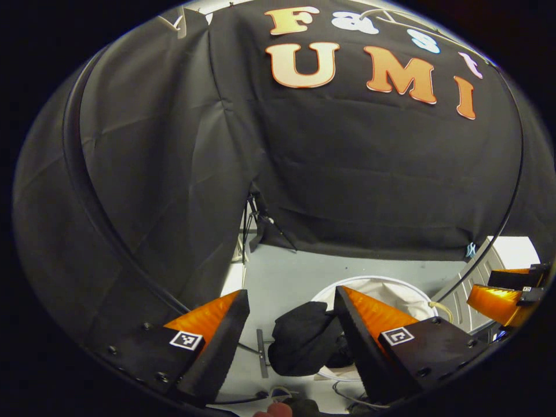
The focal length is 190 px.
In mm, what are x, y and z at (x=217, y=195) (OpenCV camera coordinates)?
(-306, -75, 899)

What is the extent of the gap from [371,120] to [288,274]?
1.23 m

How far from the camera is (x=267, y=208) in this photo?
3.778ft

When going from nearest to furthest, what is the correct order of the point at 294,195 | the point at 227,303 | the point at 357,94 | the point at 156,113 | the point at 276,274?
the point at 227,303, the point at 156,113, the point at 357,94, the point at 294,195, the point at 276,274

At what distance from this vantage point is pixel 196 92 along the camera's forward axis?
1.883 ft

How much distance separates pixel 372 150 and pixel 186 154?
0.82m

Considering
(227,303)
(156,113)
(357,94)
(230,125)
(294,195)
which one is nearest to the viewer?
(227,303)

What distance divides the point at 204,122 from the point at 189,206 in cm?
42.6

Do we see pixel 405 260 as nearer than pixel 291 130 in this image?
No

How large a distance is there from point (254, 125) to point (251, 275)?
1.12m

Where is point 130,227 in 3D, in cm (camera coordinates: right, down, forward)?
(-50.7, 7.2, 48.0)

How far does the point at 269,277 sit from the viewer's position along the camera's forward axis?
50.02 inches

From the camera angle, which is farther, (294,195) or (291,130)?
(294,195)

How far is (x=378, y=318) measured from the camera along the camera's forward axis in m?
0.08

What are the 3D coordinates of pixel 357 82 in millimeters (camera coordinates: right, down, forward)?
(317, -597, 544)

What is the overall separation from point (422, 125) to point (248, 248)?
142.0 centimetres

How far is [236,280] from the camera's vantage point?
121.8 cm

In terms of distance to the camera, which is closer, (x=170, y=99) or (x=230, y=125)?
(x=170, y=99)

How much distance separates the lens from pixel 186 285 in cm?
80.6

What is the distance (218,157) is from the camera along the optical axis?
0.82 metres

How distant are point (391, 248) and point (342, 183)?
0.78 meters

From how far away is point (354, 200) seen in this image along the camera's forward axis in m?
0.98

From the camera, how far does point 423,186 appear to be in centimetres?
79.5
